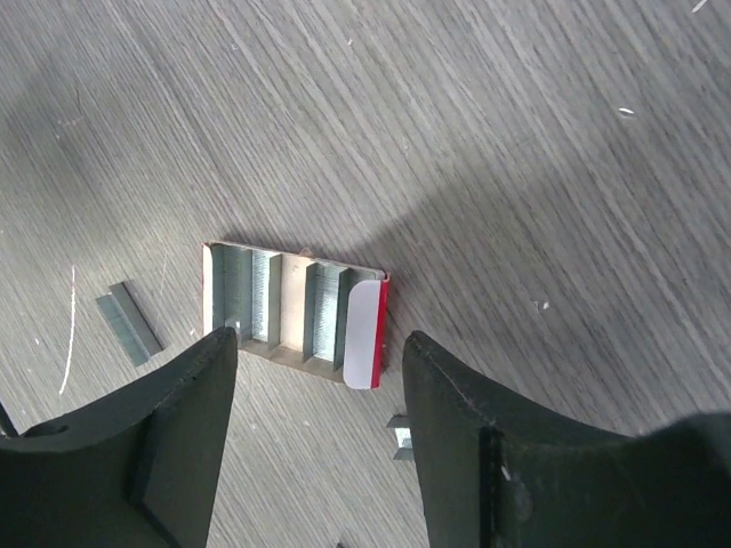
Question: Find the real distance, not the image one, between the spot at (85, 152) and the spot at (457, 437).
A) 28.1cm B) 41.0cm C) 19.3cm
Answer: C

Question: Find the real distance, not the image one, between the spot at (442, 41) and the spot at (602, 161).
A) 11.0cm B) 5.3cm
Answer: B

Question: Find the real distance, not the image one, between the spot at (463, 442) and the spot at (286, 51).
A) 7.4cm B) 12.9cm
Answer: B

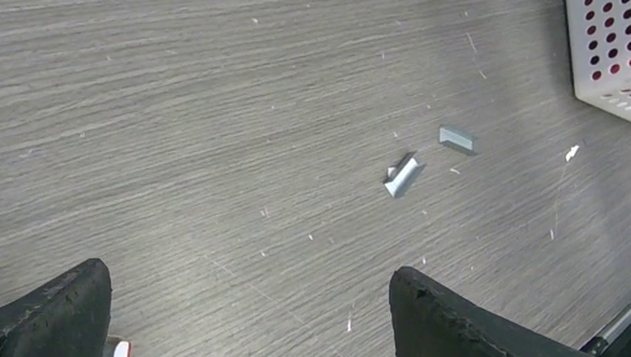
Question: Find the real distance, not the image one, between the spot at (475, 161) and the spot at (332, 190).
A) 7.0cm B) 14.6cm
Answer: B

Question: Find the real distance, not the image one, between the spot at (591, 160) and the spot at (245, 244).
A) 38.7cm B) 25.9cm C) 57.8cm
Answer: A

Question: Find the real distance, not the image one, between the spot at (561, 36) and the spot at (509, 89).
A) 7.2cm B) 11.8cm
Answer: B

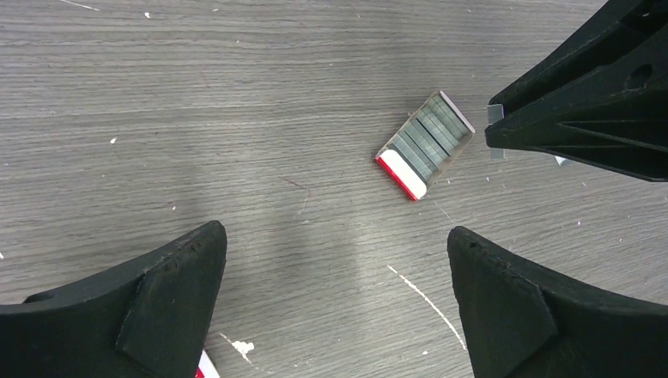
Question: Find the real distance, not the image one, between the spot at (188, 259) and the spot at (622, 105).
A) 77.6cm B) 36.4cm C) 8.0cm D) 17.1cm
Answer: D

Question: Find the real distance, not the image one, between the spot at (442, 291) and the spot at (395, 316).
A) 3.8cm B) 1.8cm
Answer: A

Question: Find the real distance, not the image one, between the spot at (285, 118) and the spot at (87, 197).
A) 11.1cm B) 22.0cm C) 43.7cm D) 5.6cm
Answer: A

